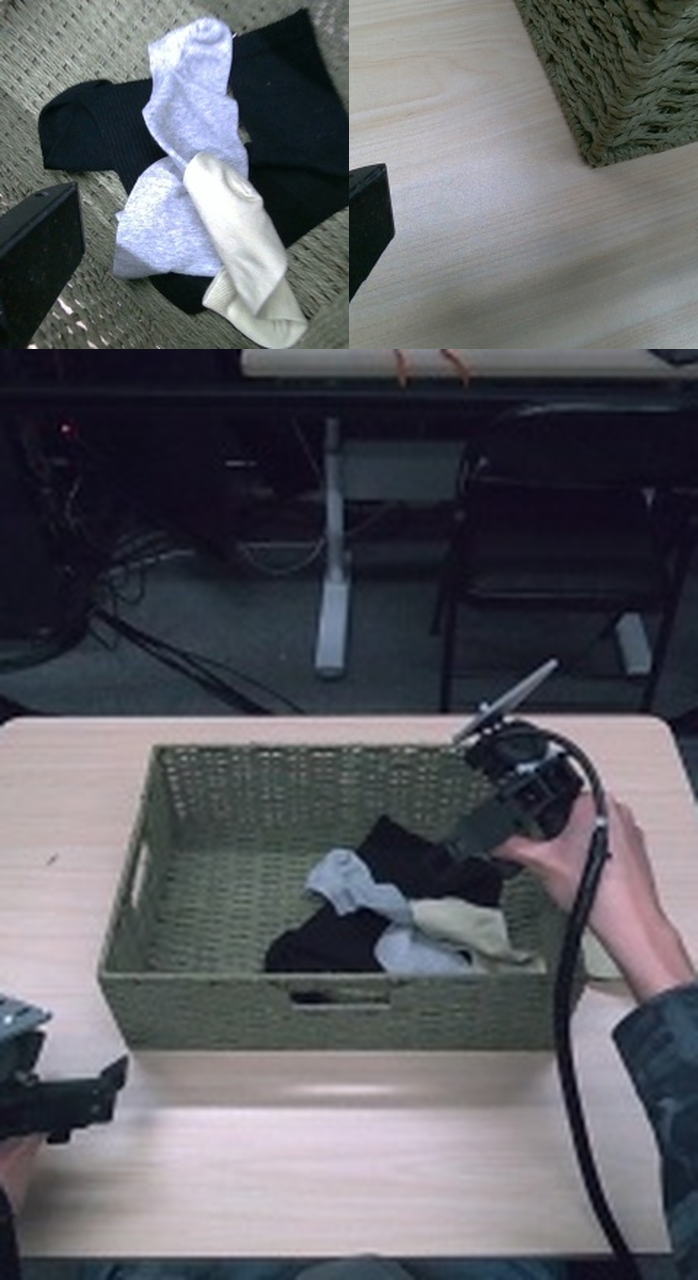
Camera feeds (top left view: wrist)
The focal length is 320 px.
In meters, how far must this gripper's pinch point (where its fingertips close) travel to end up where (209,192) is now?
0.072

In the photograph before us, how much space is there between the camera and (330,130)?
0.215 meters

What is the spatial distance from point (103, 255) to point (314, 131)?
0.185 m

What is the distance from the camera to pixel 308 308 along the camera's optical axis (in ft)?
0.698

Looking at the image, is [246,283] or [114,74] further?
[114,74]

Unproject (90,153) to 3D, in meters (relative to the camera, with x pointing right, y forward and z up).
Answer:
(-0.064, 0.253, 0.016)

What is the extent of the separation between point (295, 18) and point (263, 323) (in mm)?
221

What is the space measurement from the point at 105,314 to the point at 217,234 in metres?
0.092

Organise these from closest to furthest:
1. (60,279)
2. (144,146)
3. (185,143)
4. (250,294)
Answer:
(60,279)
(250,294)
(185,143)
(144,146)

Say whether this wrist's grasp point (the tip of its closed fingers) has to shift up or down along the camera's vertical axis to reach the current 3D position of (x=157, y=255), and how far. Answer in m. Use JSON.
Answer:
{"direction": "down", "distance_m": 0.048}

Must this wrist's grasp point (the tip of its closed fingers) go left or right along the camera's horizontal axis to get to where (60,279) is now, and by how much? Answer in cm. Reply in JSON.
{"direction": "left", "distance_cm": 4.9}

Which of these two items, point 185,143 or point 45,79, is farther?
point 45,79

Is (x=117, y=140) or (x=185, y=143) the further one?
(x=117, y=140)

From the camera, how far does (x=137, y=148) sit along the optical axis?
24.1 cm

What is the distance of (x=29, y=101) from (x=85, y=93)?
6.5 cm

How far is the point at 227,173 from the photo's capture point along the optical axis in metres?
0.188

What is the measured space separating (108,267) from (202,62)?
173 mm

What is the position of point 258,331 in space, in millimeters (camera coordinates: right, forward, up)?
(58, 211, -108)

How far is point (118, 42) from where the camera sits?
0.904 ft

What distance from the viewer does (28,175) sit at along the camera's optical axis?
0.919ft

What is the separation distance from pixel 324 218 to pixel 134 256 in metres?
0.136

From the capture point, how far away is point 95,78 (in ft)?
0.907

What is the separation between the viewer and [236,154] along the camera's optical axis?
0.224m

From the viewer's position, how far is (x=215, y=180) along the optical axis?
184 millimetres

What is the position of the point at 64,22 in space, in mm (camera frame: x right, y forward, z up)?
(-97, 291, 136)

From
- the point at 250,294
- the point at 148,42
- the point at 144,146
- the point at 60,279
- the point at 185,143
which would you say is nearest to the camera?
the point at 60,279

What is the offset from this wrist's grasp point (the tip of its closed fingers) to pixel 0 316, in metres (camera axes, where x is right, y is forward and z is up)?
(-0.052, -0.048, -0.020)
